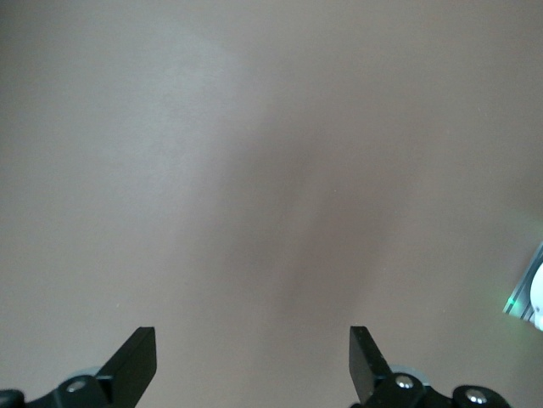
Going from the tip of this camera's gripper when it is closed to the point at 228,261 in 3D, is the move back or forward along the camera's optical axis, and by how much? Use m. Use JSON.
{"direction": "forward", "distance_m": 0.317}

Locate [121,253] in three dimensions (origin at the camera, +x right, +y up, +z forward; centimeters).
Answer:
(-21.0, -6.3, 45.0)

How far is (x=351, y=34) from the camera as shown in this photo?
0.451 metres

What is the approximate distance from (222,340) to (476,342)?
46.4 centimetres

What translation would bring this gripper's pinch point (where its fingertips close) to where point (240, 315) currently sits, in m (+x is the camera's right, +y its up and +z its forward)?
(-0.041, -0.103, 0.338)

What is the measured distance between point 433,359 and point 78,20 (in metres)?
0.748

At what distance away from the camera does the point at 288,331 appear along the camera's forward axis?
1.715 feet

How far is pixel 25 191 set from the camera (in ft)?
1.355

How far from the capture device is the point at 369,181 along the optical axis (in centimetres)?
49.8

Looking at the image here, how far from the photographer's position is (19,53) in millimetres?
383

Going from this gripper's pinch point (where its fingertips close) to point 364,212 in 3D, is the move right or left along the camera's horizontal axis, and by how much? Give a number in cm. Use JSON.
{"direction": "right", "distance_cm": 14.9}

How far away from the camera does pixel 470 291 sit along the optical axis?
575mm

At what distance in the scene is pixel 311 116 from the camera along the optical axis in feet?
1.518

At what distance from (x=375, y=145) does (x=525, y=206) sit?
1.001 ft

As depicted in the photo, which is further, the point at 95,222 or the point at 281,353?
the point at 281,353

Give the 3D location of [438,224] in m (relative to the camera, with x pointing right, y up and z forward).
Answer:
(0.269, -0.028, 0.536)

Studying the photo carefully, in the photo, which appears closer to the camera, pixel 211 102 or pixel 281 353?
pixel 211 102

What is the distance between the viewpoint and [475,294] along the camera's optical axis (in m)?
0.578

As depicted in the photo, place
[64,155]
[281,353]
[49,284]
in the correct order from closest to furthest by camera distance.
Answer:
[64,155] → [49,284] → [281,353]

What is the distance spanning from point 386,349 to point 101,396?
1.837 feet

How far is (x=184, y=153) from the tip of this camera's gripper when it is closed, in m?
0.326

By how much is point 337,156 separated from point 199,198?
0.206m

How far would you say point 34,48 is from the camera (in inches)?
15.16

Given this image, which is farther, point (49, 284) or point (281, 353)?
point (281, 353)

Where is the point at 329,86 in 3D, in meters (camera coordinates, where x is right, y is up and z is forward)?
(0.078, 0.170, 0.459)

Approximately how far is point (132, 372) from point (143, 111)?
1.203 feet

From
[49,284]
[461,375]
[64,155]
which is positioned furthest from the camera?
[461,375]
